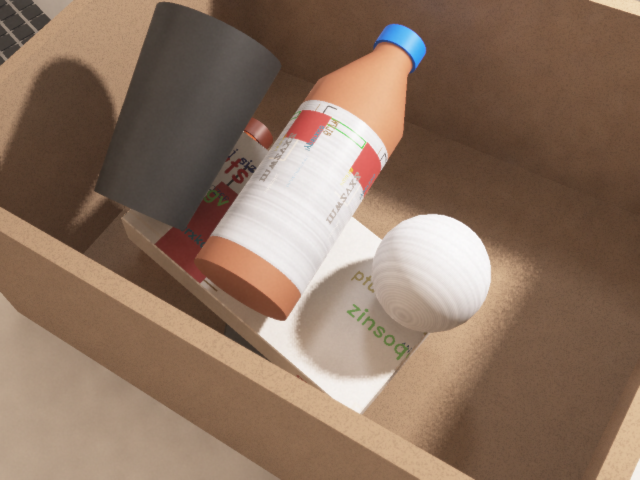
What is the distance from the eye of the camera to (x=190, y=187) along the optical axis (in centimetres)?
44.4

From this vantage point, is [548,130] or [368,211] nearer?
[548,130]

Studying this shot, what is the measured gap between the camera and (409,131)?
2.069ft

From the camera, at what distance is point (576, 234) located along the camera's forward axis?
1.848ft

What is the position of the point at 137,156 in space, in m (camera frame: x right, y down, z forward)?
(-0.099, -0.045, 0.432)

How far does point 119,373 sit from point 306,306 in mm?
148

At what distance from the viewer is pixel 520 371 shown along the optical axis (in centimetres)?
51.1

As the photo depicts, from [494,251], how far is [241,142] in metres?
0.19

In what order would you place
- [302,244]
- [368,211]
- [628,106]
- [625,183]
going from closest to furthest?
[302,244] → [628,106] → [625,183] → [368,211]

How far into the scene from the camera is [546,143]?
0.56 meters

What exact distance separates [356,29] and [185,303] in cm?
23.6

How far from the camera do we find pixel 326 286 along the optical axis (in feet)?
1.57

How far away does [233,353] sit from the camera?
35.3cm

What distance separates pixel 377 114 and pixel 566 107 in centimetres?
15.3

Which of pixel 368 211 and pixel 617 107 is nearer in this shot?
pixel 617 107

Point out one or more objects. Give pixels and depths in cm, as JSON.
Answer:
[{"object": "bottle", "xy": [313, 179], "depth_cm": 43.1}, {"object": "cup", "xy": [183, 112], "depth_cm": 43.0}]

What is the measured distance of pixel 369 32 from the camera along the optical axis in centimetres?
58.0

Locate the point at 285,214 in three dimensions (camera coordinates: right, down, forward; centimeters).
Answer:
(-1.8, -1.4, 42.4)
